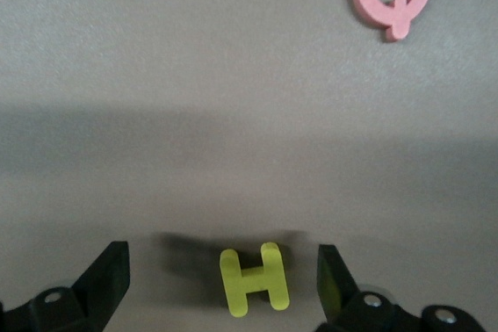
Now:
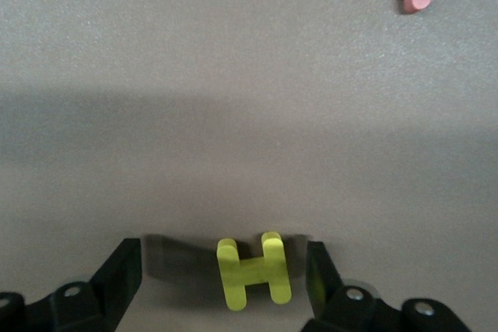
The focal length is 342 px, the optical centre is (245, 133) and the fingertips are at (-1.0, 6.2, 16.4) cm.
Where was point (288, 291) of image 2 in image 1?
[286, 298]
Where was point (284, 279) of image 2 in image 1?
[282, 288]
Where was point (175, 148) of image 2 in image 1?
[179, 166]
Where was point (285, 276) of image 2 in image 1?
[283, 284]
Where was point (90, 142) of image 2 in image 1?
[95, 156]
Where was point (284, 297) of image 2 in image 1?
[282, 304]
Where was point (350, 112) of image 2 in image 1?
[340, 132]
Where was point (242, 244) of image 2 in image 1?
[243, 254]
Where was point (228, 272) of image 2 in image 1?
[230, 281]
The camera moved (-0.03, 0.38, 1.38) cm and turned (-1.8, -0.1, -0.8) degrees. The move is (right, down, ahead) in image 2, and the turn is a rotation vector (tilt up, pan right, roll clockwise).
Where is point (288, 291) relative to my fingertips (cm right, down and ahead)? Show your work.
Same point in image 1: (286, 298)
Lens distortion: small
Without the rotation = (286, 298) rotated by (1.8, 0.1, 0.8) degrees = (284, 286)
Shift in y = 286 - 291 = -5 px, too small to triangulate
Depth ~ 15.0 cm
Right of the camera = (x - centre x) * depth / focal length = (288 - 245) * 15.0 / 342 = 1.9 cm
Down from the camera = (y - centre y) * depth / focal length = (291 - 133) * 15.0 / 342 = 6.9 cm
Offset = (right, down, depth) - fingertips = (1.9, 6.9, 15.0) - (-1.0, 6.2, 16.4) = (2.9, 0.7, -1.4) cm
Between the fingers? maybe
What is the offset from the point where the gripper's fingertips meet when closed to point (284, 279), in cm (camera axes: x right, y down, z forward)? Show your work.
Same point in image 1: (282, 288)
Lens distortion: small
Without the rotation = (282, 288) rotated by (1.8, 0.1, 0.8) degrees = (280, 276)
Shift in x = 280 - 284 = -4 px, too small to triangulate
Depth ~ 14.9 cm
Right of the camera = (x - centre x) * depth / focal length = (284 - 245) * 14.9 / 342 = 1.7 cm
Down from the camera = (y - centre y) * depth / focal length = (279 - 133) * 14.9 / 342 = 6.4 cm
Offset = (right, down, depth) - fingertips = (1.7, 6.4, 14.9) - (-1.0, 6.2, 16.4) = (2.7, 0.2, -1.5) cm
Between the fingers? maybe
